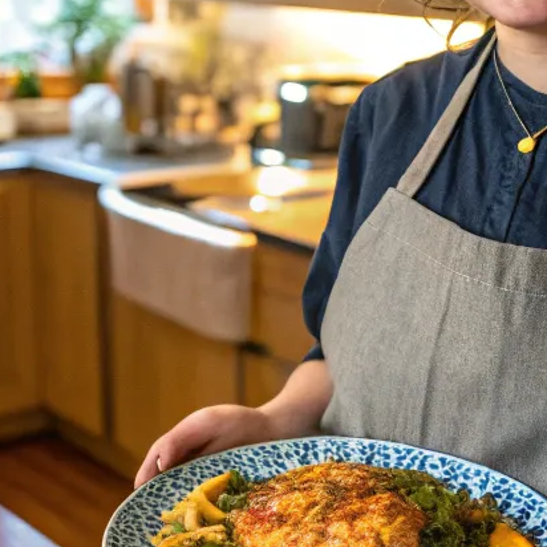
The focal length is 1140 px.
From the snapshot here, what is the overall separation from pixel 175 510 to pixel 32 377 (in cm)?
293

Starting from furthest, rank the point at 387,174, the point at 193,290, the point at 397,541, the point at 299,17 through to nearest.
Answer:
1. the point at 299,17
2. the point at 193,290
3. the point at 387,174
4. the point at 397,541

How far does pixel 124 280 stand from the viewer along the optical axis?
318 centimetres

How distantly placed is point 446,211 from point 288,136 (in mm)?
2279

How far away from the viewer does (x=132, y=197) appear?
3149mm

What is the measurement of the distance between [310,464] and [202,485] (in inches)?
4.3

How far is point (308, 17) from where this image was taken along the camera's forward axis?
382 cm

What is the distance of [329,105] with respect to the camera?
3258mm

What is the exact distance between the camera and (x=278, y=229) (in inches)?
107

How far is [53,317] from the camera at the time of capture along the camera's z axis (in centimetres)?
372

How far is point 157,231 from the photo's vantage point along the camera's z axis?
118 inches

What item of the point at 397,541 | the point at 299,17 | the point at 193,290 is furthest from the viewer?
the point at 299,17

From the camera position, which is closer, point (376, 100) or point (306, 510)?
point (306, 510)

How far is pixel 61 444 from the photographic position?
3.90m

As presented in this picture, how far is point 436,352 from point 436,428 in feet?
0.23

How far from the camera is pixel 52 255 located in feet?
12.0

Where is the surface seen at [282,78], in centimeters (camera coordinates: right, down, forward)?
(3, -58, 336)

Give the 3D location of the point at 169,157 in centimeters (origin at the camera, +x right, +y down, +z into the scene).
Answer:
(-33, -38, 367)

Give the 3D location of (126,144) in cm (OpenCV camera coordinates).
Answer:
(-48, -43, 372)

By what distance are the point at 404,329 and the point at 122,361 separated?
2444 mm

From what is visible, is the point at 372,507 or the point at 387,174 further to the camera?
the point at 387,174

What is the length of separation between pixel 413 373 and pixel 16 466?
9.39ft

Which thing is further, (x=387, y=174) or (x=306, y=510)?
(x=387, y=174)
